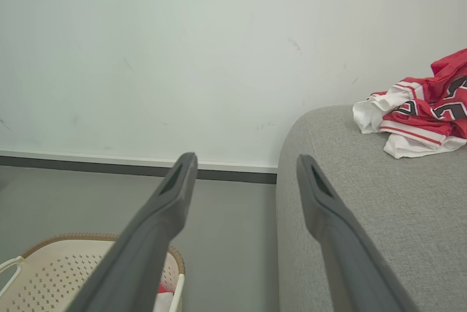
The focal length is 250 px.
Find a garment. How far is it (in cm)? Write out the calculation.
Position in the image: (431, 108)
Edges: (417, 78), (448, 150)
Span in the image = sqrt((448 - 417)^2 + (150 - 78)^2) = 78 px
Real span ≈ 10.8 cm
Distance = focal length * real span / span in the image = 250 * 10.8 / 78 = 34.6 cm
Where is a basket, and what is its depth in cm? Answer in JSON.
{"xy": [57, 264], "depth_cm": 46.5}
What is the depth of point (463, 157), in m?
0.316
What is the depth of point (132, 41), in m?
0.622
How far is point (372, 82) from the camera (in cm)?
63.1
